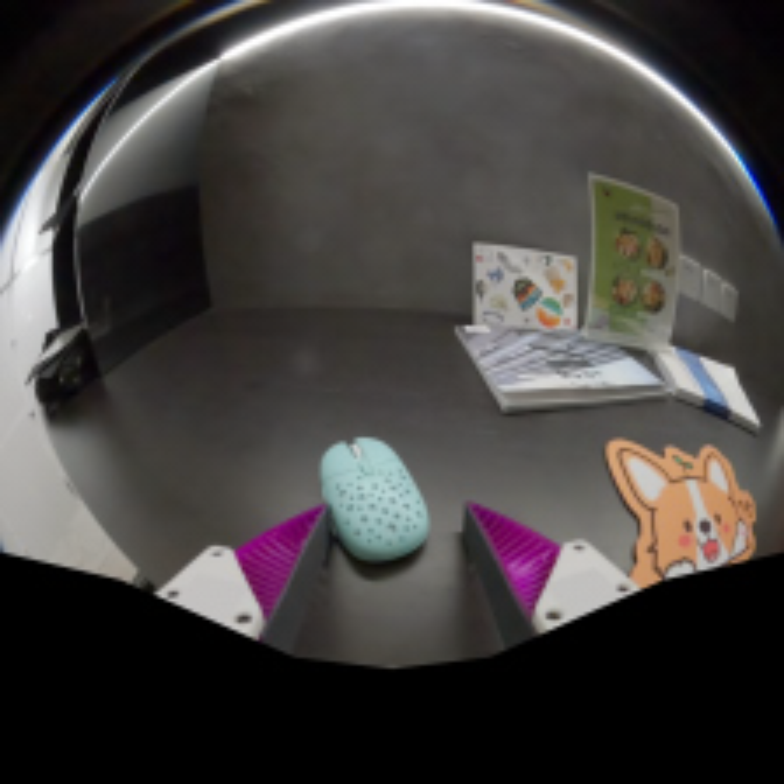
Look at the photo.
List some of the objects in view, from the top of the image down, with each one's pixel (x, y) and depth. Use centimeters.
1. white illustrated card: [516, 288], 49.0 cm
2. white and gray book: [523, 369], 35.8 cm
3. mint green computer mouse: [379, 516], 15.3 cm

